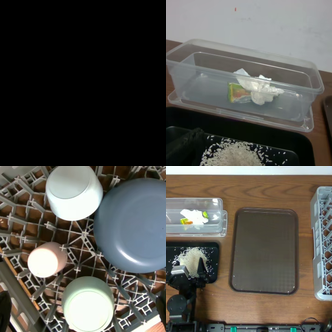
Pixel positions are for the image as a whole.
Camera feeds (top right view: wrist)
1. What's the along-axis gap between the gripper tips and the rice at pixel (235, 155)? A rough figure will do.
4 in
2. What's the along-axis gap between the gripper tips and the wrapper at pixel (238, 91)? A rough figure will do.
8 in
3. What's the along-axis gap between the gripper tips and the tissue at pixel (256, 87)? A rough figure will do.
7 in
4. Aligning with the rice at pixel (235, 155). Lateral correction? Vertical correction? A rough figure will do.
2 in left and 6 in down
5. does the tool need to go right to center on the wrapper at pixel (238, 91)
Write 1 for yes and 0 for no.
0
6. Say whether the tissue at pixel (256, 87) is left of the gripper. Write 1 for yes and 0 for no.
1
